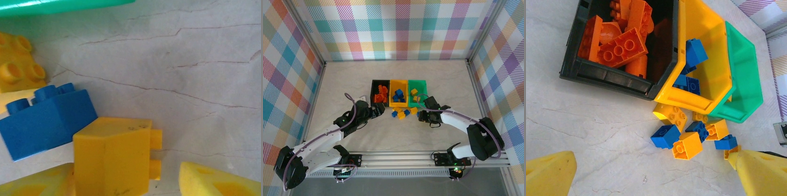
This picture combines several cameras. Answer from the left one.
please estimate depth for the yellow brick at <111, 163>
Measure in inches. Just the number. 2.8
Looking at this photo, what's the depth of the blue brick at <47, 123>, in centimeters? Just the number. 7.6
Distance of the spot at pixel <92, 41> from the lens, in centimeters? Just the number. 9.6
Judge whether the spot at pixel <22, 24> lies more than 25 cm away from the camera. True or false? False.
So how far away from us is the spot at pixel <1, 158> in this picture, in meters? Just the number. 0.118
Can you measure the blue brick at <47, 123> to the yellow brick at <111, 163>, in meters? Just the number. 0.031
